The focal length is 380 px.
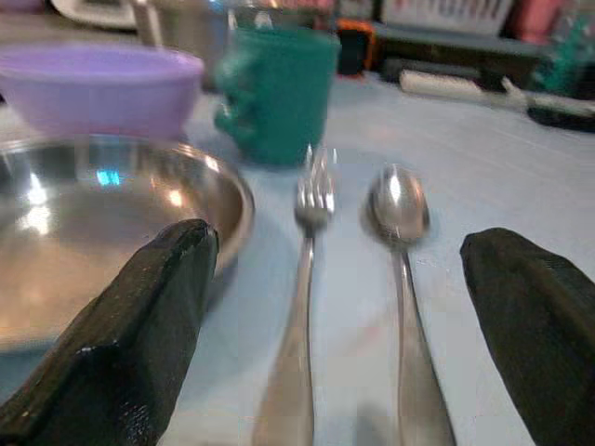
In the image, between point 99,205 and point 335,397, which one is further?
point 99,205

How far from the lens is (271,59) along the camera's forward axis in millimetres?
233

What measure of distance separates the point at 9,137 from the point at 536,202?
411 mm

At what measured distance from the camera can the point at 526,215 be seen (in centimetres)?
26.6

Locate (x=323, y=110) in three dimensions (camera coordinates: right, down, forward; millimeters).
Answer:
(17, -78, 270)

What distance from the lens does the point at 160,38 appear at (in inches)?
17.43

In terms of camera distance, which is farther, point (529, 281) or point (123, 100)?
point (123, 100)

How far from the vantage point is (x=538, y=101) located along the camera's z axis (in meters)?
0.532

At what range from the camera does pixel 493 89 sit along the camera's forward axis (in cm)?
56.1

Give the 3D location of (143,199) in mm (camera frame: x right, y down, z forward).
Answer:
(-90, -11, 215)

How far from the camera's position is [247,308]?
6.40 inches

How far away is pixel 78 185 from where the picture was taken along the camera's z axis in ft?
0.708

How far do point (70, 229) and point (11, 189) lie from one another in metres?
0.041

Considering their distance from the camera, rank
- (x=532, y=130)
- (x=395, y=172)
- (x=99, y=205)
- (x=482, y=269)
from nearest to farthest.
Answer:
1. (x=482, y=269)
2. (x=99, y=205)
3. (x=395, y=172)
4. (x=532, y=130)

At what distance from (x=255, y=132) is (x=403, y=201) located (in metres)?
0.110

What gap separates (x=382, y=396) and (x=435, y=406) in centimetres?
1.9

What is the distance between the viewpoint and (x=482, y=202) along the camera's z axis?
27.5 centimetres

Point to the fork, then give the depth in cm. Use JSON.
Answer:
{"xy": [302, 279], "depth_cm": 18.0}
